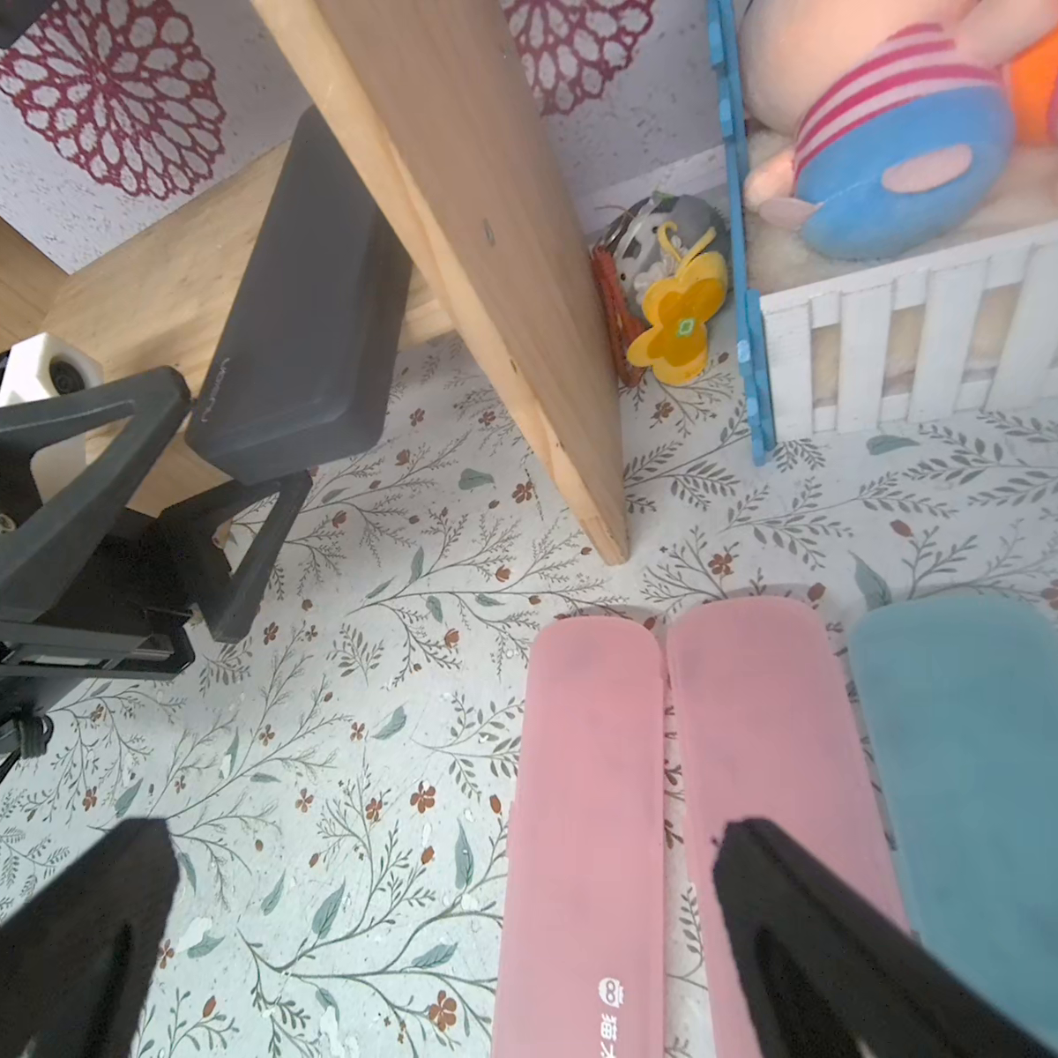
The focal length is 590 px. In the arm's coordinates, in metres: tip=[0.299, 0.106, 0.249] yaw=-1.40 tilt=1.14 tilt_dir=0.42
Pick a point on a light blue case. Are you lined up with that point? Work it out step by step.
Light blue case: pixel (1037, 887)
Going straight down, the gripper lands at: (700, 930)
Gap right in the picture ≈ 0.124 m
Gap up in the picture ≈ 0.011 m
Picture right, in the arm's axes = (cos(yaw), sin(yaw)) = (cos(-1.40), sin(-1.40)) = (0.170, -0.985)
Picture up, in the arm's axes = (-sin(yaw), cos(yaw)) = (0.985, 0.170)
Move = gap right · picture right + gap up · picture up = 0.124 · (0.170, -0.985) + 0.011 · (0.985, 0.170) = (0.032, -0.120) m
Goal = tip + move = (0.299, 0.106) + (0.032, -0.120) = (0.331, -0.014) m
Length of the move = √(0.032² + (-0.120)²) = 0.124 m
Lined up (within 0.02 m)? 0.124 ≥ 0.02, so no
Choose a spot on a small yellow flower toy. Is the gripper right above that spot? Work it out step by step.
Small yellow flower toy: pixel (684, 299)
Going straight down, the gripper lands at: (700, 930)
Gap right in the picture ≈ 0.071 m, ignoring height (the point only appears left of the landing spot because of the viewpoint)
Gap up in the picture ≈ 0.305 m
Picture right, in the arm's axes = (cos(yaw), sin(yaw)) = (cos(-1.40), sin(-1.40)) = (0.170, -0.985)
Picture up, in the arm's axes = (-sin(yaw), cos(yaw)) = (0.985, 0.170)
Move = gap right · picture right + gap up · picture up = 0.071 · (0.170, -0.985) + 0.305 · (0.985, 0.170) = (0.312, -0.018) m
Goal = tip + move = (0.299, 0.106) + (0.312, -0.018) = (0.611, 0.088) m
Length of the move = √(0.312² + (-0.018)²) = 0.313 m
Lined up (within 0.02 m)? 0.313 ≥ 0.02, so no
